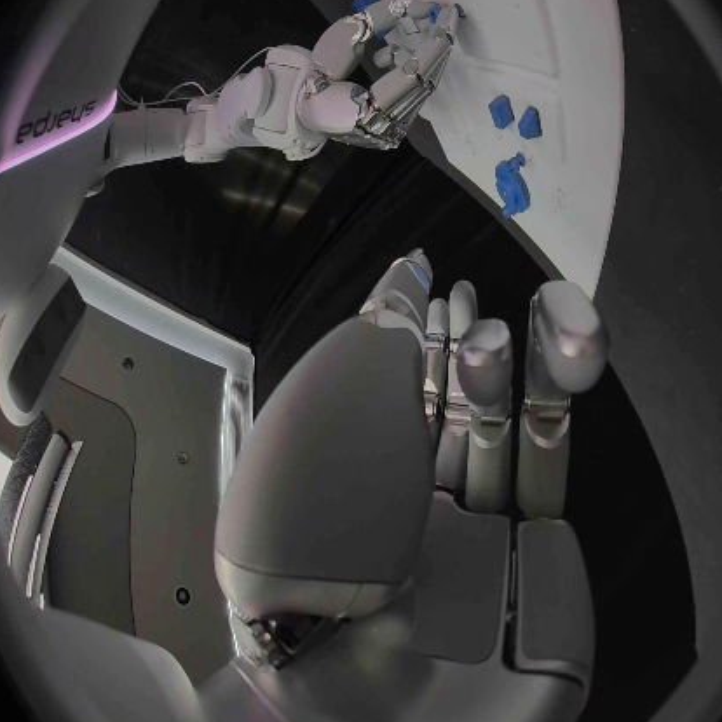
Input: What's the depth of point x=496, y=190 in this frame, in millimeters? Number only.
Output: 275
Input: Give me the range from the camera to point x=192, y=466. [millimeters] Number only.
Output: 1037
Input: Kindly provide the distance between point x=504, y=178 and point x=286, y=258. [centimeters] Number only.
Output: 98
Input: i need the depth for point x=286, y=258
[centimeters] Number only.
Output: 102
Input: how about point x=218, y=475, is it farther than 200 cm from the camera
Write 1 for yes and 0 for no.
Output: 0
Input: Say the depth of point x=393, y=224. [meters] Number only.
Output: 0.68
